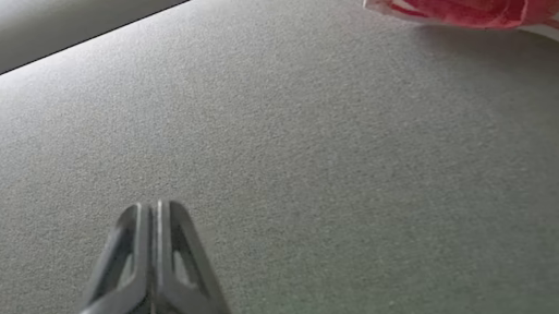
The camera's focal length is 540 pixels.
<question>Compare the spot at pixel (199, 34) with the spot at pixel (416, 245): which one is closer to the camera?</question>
<answer>the spot at pixel (416, 245)</answer>
<question>Compare the spot at pixel (445, 309) with the spot at pixel (439, 111): which one is closer to the camera?</question>
<answer>the spot at pixel (445, 309)</answer>
<question>Compare the spot at pixel (511, 217) with the spot at pixel (181, 161): which one is closer to the camera?</question>
<answer>the spot at pixel (511, 217)</answer>
<question>Determine the distance from the spot at pixel (445, 309) to the spot at pixel (416, 245).</question>
<answer>2.5cm</answer>
<question>What depth does the camera see the spot at pixel (330, 195) at?</question>
<answer>23.7cm</answer>
